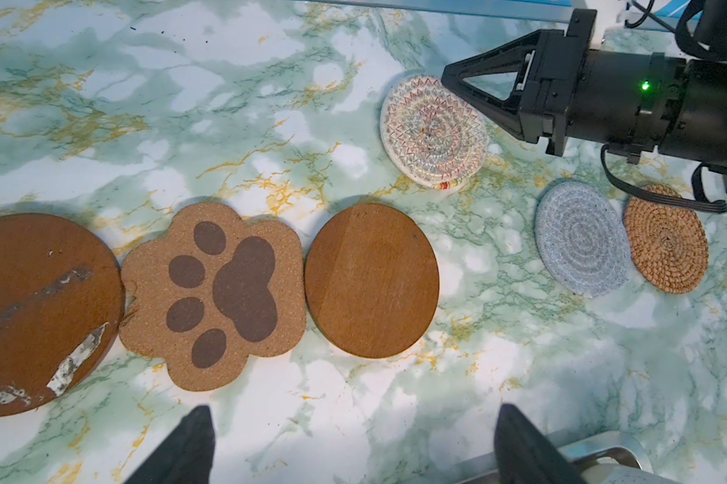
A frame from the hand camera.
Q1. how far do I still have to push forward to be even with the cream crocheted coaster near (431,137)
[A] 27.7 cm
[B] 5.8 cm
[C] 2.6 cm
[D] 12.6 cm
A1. [A] 27.7 cm

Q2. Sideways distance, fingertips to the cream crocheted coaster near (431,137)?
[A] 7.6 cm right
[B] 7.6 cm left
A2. [A] 7.6 cm right

